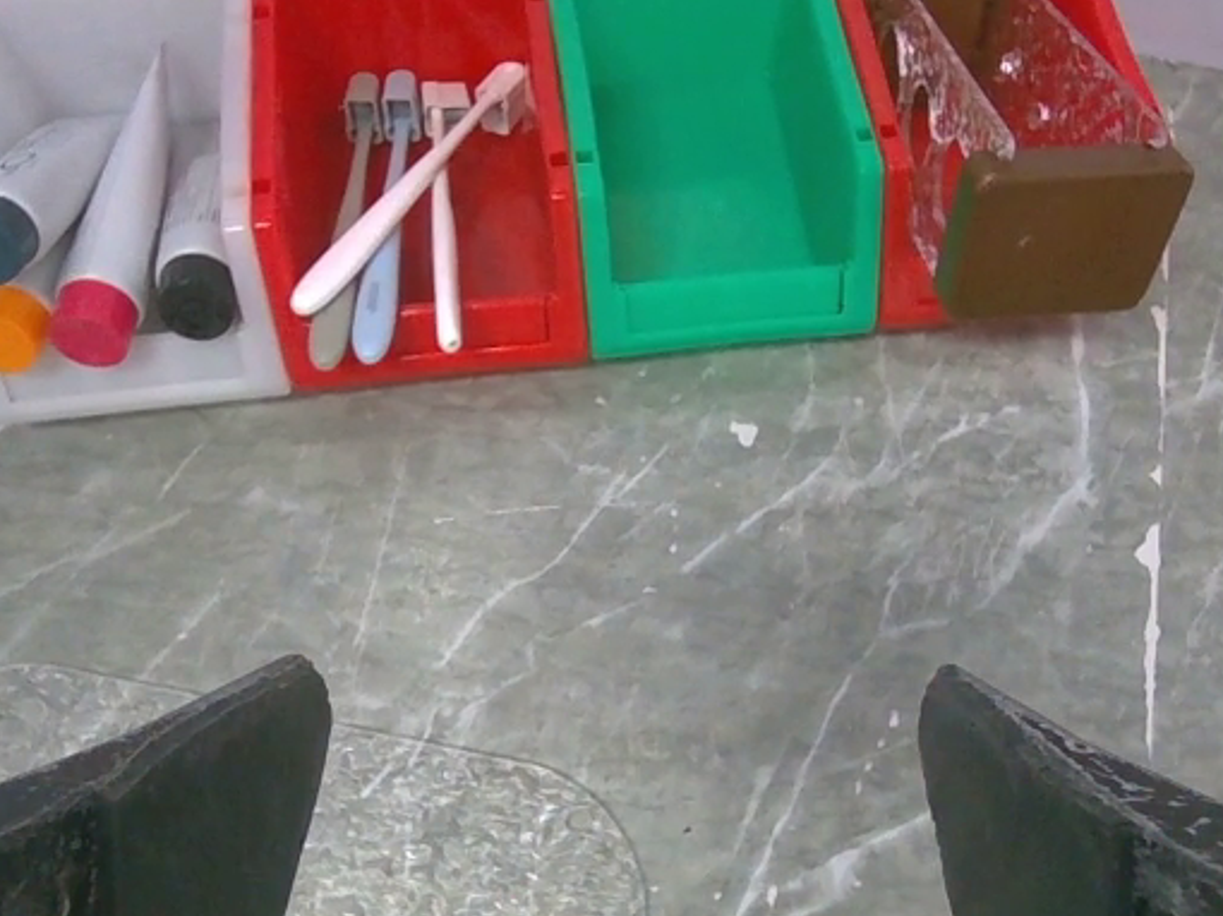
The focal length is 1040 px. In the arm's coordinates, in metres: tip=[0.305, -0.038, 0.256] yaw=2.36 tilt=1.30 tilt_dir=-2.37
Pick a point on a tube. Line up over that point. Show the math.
Tube: at (10, 217)
Going straight down, the gripper lands at: (601, 881)
Offset right in the picture ~ -0.211 m
Offset up in the picture ~ 0.205 m
Picture right, in the arm's axes = (cos(yaw), sin(yaw)) = (cos(2.36), sin(2.36)) = (-0.710, 0.704)
Picture up, in the arm's axes = (-sin(yaw), cos(yaw)) = (-0.704, -0.710)
Move = offset right * picture right + offset up * picture up = -0.211 * (-0.710, 0.704) + 0.205 * (-0.704, -0.710) = (0.005, -0.294) m
New position = tip + move = (0.305, -0.038) + (0.005, -0.294) = (0.310, -0.332) m
Distance to move = sqrt(0.005**2 + (-0.294)**2) = 0.294 m
Lined up before the move (within 0.02 m)? 0.294 >= 0.02, so no
